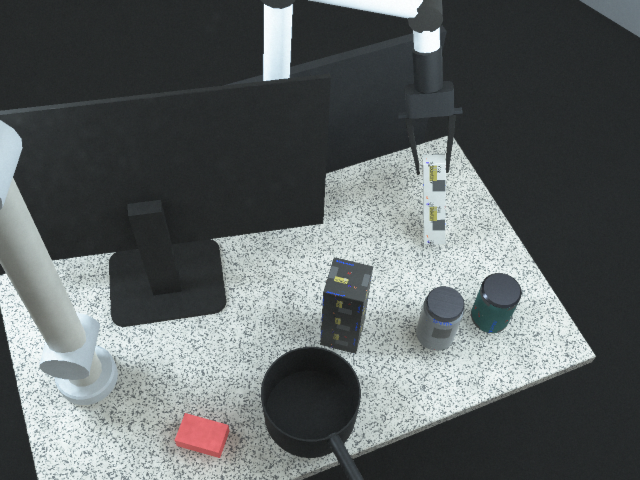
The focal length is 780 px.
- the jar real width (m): 0.07
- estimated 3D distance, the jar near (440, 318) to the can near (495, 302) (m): 0.12
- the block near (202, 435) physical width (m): 0.06
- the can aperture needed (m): 0.07
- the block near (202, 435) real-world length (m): 0.08
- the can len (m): 0.12
